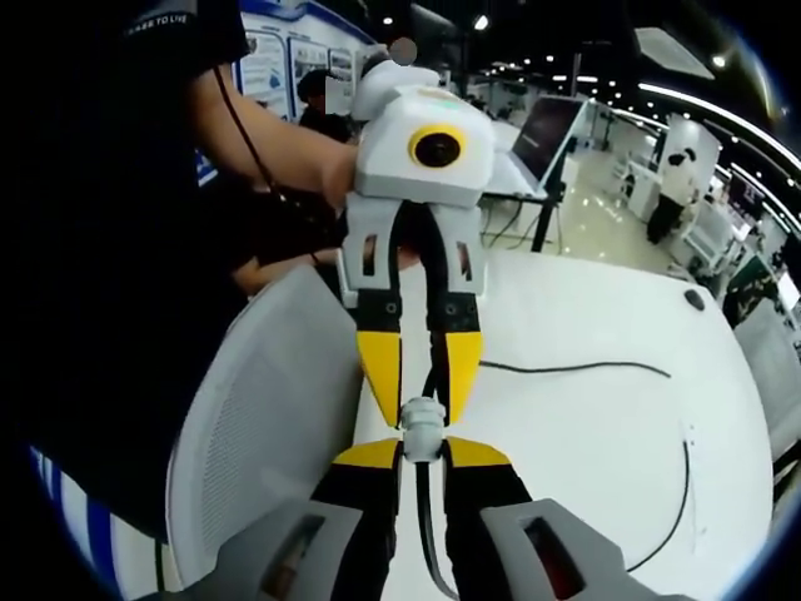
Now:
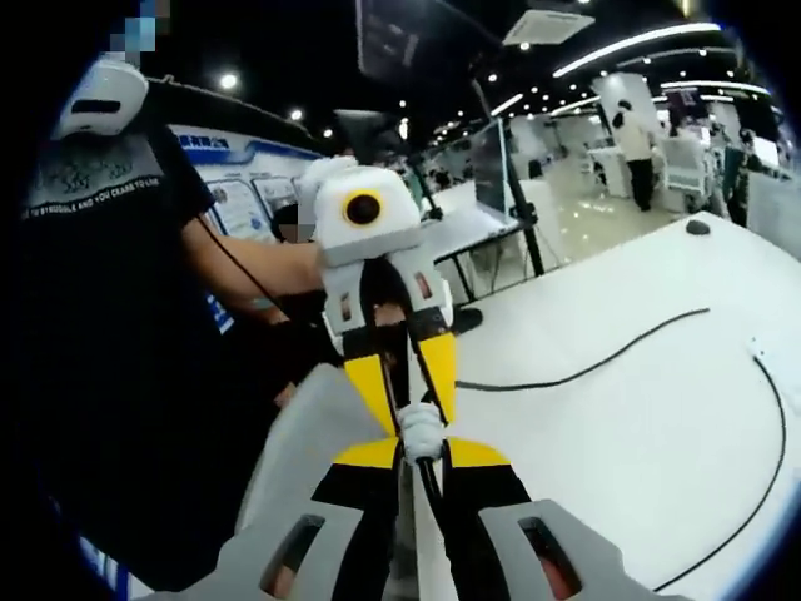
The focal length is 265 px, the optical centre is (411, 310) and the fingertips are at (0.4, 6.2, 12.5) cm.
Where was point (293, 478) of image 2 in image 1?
[248, 382]
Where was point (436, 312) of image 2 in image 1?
[472, 301]
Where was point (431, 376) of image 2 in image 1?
[449, 374]
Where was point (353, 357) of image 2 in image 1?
[369, 329]
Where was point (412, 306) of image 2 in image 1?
[448, 283]
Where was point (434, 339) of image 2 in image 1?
[464, 335]
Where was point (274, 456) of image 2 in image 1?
[234, 353]
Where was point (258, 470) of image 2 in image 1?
[214, 364]
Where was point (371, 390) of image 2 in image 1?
[381, 372]
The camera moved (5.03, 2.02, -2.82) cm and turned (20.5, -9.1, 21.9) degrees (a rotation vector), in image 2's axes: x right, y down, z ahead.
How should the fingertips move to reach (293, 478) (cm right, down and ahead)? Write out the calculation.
Match in image 1: (248, 382)
Lens distortion: too large to triangulate
Depth by eye ~ 23.2 cm
Right of the camera ~ -13.3 cm
Down from the camera ~ 18.8 cm
From the fingertips = (right, down, depth) - fingertips = (-13.3, 18.8, 23.2) - (0.4, 6.2, 12.5) = (-13.7, 12.6, 10.7) cm
Would closing now pinch that exact spot? no
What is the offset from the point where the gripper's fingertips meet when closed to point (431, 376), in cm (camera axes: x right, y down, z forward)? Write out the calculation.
Match in image 1: (449, 374)
Lens distortion: small
With the camera's turn undone = (449, 374) rotated by (-20.5, 9.1, -21.9) degrees = (549, 459)
Shift in x = 549 - 431 = 118 px
Pixels from centre = 549 - 411 = 138 px
Depth = (focal length * move right - pixels from centre * move ahead) / shift = (265 * 5.03 - 138 * (-2.82)) / 118 = (1332.95 - (-389.16)) / 118 = 1722.11 / 118 = 14.6 cm
Right of the camera = (x - centre x) * depth / focal length = (431 - 411) * 14.6 / 265 = 1.1 cm
Down from the camera = (y - centre y) * depth / focal length = (376 - 310) * 14.6 / 265 = 3.6 cm
From the fingertips = (right, down, depth) - fingertips = (1.1, 3.6, 14.6) - (0.4, 6.2, 12.5) = (0.7, -2.6, 2.1) cm
Would closing now pinch that exact spot? no
